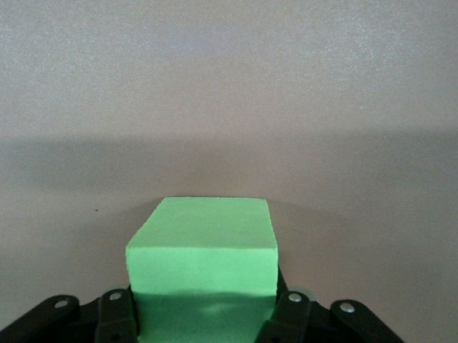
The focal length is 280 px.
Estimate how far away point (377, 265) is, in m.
0.170
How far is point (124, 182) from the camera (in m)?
0.161
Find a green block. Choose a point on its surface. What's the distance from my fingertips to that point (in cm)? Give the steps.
Where the fingertips would meet: pixel (213, 279), depth ~ 16.4 cm
Green block: pixel (202, 257), depth ~ 10.5 cm
Ahead = object depth - fingertip depth = 10.5 - 16.4 = -5.9 cm
Right of the fingertips ~ 0.0 cm
Down from the fingertips ~ -3.1 cm
Distance = sqrt(ahead**2 + right**2 + down**2) = sqrt((-5.9)**2 + 0.0**2 + (-3.1)**2) = 6.7 cm
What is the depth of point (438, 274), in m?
0.171
